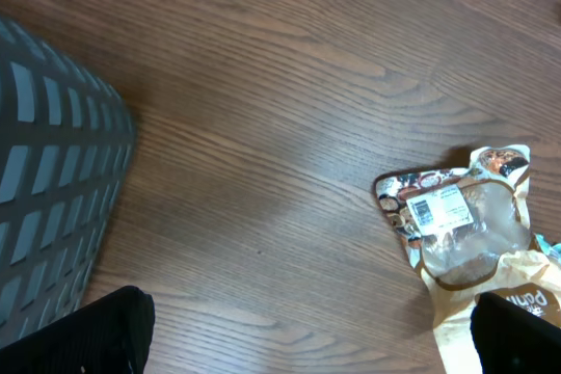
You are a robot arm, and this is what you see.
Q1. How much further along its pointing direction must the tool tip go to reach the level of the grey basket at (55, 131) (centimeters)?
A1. 8.7

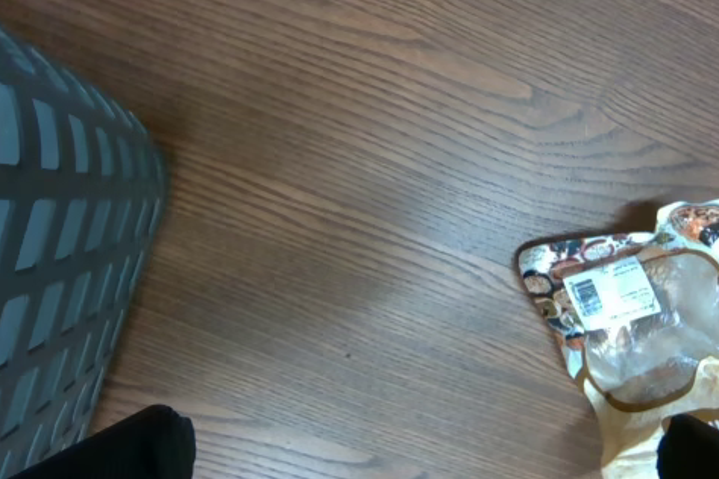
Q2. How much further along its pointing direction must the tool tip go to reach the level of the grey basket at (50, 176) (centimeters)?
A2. 8.7

